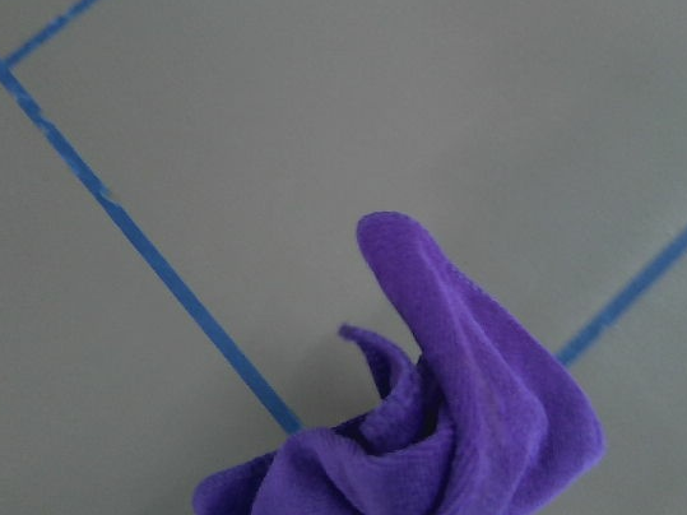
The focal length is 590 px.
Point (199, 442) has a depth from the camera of 34.6 centimeters.
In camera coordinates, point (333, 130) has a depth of 38.8 centimeters.
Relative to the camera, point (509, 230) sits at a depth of 36.2 centimeters.
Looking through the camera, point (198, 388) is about 35.4 centimeters away.
